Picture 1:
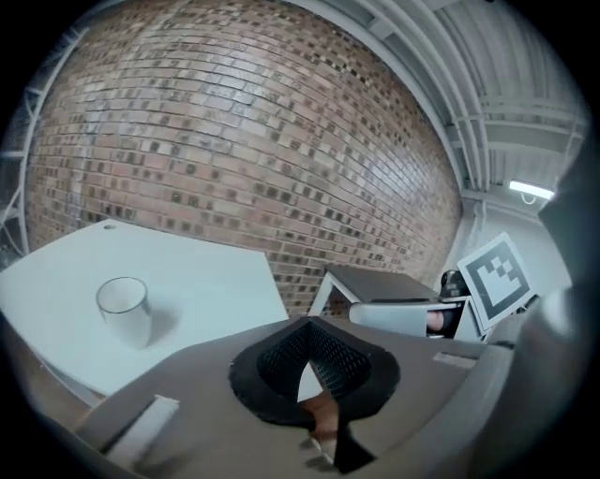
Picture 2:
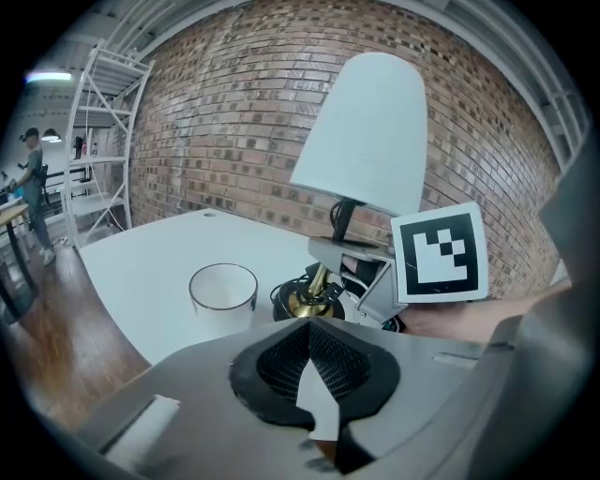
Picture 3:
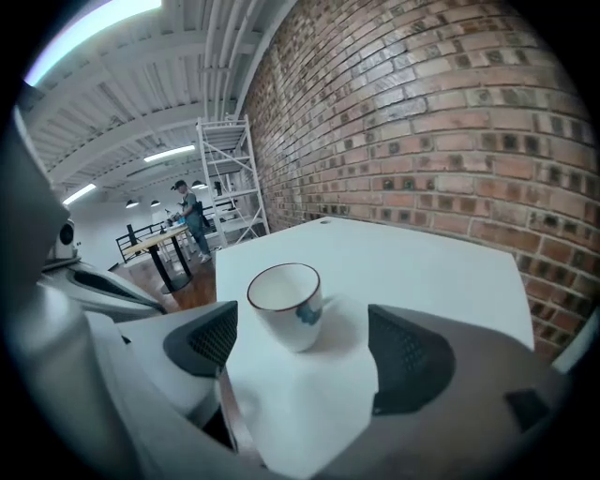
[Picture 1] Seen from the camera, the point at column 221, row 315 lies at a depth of 25.9 cm.
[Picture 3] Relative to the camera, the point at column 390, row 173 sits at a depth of 43.0 cm.
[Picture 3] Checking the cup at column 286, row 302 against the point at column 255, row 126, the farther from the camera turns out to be the point at column 255, row 126.
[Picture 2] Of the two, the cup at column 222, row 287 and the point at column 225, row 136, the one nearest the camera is the cup at column 222, row 287.
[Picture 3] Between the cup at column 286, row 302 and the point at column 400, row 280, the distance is 21.4 cm.
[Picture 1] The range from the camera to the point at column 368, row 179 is 78.6 cm.
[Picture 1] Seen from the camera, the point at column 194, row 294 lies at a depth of 27.6 cm.
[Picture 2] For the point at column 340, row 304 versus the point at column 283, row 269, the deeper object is the point at column 283, row 269.
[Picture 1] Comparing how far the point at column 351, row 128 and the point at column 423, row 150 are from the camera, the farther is the point at column 423, row 150.
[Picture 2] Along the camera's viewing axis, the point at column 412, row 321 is 9.5 cm out.
